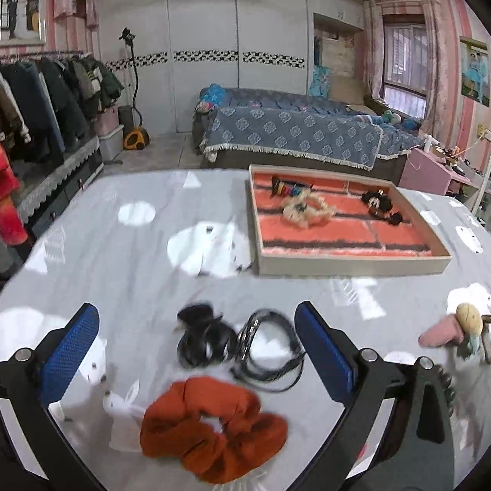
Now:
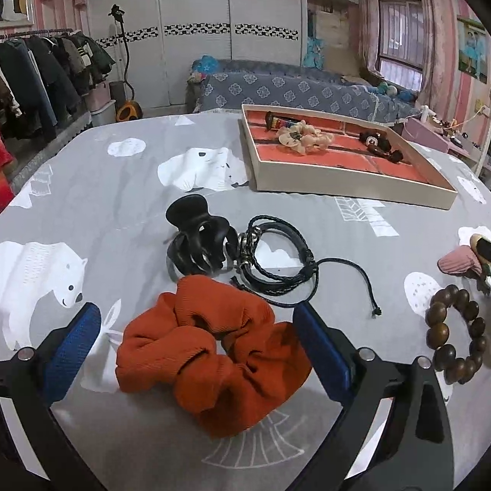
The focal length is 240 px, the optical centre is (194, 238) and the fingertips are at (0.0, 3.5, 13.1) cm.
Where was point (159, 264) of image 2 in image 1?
[170, 353]
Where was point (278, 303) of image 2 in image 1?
[266, 389]
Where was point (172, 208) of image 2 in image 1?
[183, 312]
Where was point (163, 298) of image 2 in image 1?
[175, 387]
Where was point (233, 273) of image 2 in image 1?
[231, 363]
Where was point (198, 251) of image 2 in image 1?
[203, 349]
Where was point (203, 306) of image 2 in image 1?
[206, 401]
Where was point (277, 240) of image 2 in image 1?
[272, 329]
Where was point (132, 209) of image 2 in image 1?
[144, 290]
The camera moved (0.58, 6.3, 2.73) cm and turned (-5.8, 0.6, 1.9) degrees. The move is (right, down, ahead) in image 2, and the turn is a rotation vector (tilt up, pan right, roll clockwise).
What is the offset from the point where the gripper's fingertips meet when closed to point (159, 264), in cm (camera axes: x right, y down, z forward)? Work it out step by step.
Match in image 1: (170, 353)
Lens distortion: too large to triangulate
Estimated depth ≈ 18.2 cm
Right of the camera = (x − centre x) × depth / focal length = (159 − 194) × 18.2 / 240 = -2.7 cm
Down from the camera = (y − centre y) × depth / focal length = (264 − 238) × 18.2 / 240 = 2.0 cm
Offset = (right, down, depth) − fingertips = (-2.7, 2.0, 18.2) − (0.0, 3.5, 13.1) = (-2.7, -1.5, 5.1) cm
Would the fingertips close on that exact spot? no
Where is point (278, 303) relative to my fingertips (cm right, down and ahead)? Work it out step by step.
Match in image 1: (266, 389)
Lens distortion: too large to triangulate
Estimated depth ≈ 15.0 cm
Right of the camera ≈ 5.6 cm
Down from the camera ≈ 4.4 cm
Offset = (right, down, depth) − fingertips = (5.6, 4.4, 15.0) − (0.0, 3.5, 13.1) = (5.6, 0.9, 1.9) cm
Would the fingertips close on that exact spot? no
